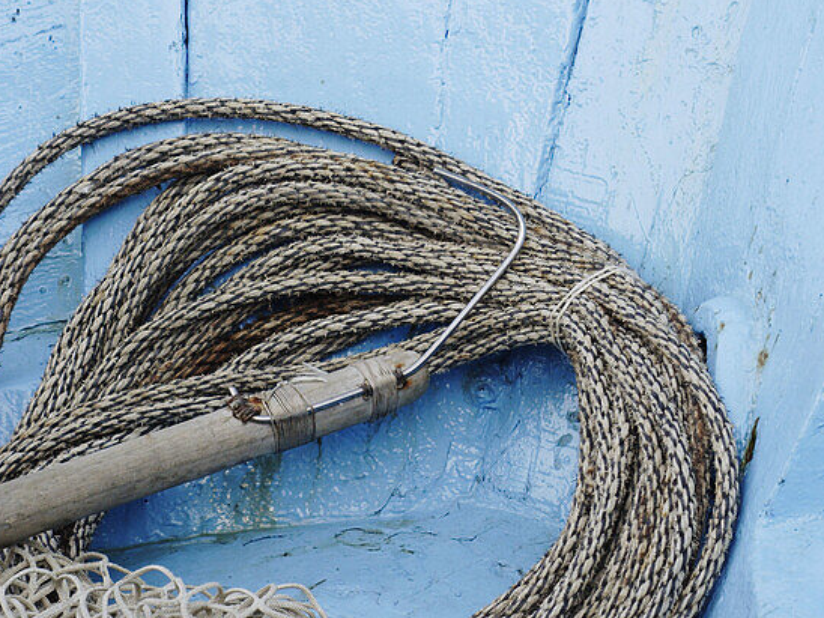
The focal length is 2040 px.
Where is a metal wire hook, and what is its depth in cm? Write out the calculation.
Pixel: (448, 330)
Edge pixels: (256, 423), (521, 214)
Size in pixels = √((521 − 256)² + (423 − 214)²) = 337 px
Actual size ≈ 15.6 cm
Depth = focal length × actual size / size in pixels = 2040 × 15.6 / 337 = 94.4 cm
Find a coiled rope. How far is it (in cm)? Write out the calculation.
Pixel: (328, 292)
Edge pixels: (9, 179), (705, 590)
Size in pixels = √((705 − 9)² + (590 − 179)²) = 808 px
Actual size ≈ 37.9 cm
Depth = focal length × actual size / size in pixels = 2040 × 37.9 / 808 = 95.7 cm
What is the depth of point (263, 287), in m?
0.97
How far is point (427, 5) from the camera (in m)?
0.98
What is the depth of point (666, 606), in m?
0.86
